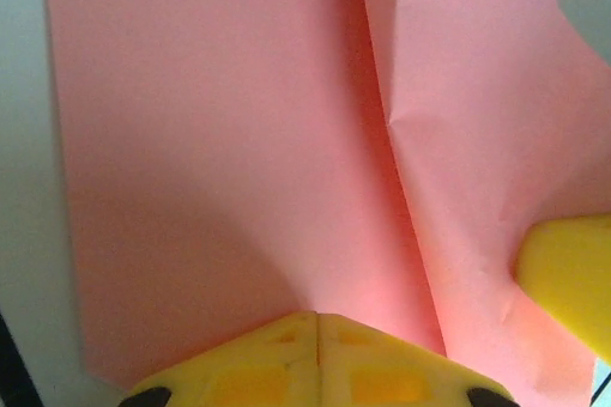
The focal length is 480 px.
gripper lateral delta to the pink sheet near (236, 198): 0.5 in left
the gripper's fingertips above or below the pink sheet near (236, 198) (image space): below
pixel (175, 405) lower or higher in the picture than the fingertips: lower
